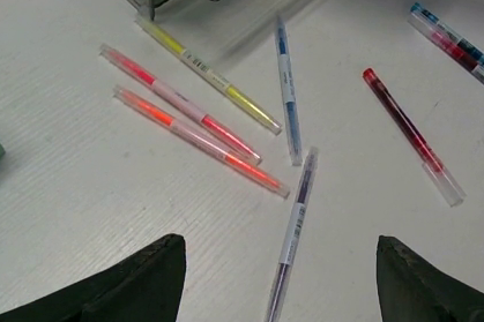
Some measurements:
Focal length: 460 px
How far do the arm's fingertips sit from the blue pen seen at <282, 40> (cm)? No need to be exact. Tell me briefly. About 30 centimeters from the blue pen seen at <282, 40>.
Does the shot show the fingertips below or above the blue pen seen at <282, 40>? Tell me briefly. In the shot, the fingertips are below the blue pen seen at <282, 40>.
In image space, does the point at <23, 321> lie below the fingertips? Yes.
